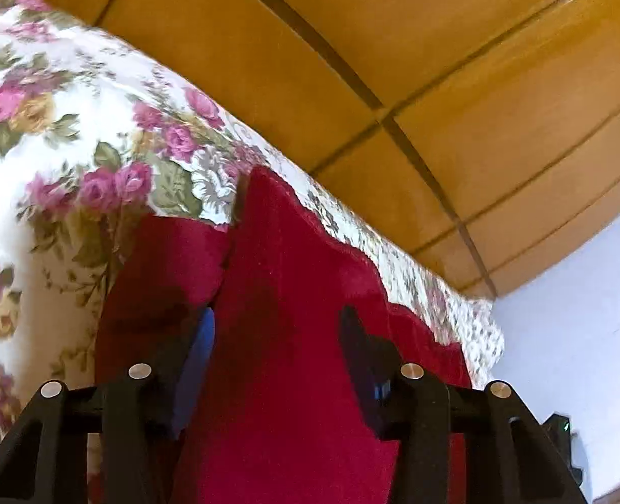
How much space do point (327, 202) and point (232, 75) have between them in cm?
21.0

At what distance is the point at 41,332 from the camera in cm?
9.5

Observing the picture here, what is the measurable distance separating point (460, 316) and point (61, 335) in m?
0.94

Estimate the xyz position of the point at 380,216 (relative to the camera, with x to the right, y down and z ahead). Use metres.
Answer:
(0.140, -0.068, 0.604)

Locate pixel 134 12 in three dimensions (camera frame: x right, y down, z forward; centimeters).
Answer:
(-19.2, -27.2, 23.3)

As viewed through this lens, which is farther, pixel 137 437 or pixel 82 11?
pixel 82 11

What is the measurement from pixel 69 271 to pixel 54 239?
0.02 metres

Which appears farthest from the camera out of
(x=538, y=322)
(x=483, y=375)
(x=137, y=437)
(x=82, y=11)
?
(x=538, y=322)

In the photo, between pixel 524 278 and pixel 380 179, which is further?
pixel 524 278

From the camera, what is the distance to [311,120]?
0.41 m

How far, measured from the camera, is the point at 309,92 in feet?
1.22

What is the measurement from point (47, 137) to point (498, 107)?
1.938 feet

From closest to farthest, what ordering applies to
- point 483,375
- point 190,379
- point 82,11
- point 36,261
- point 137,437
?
point 137,437 < point 190,379 < point 36,261 < point 82,11 < point 483,375

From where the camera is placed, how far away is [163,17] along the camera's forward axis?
25.0 cm

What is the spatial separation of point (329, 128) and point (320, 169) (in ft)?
0.26

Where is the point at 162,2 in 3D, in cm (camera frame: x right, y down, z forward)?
(-15.6, -27.8, 23.5)

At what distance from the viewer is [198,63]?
30.9 centimetres

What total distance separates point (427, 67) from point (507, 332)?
1189mm

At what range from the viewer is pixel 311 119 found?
1.340 ft

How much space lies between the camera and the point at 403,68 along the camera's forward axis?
0.36m

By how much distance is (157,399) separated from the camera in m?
0.06

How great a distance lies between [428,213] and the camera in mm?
622

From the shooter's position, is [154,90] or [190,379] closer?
[190,379]
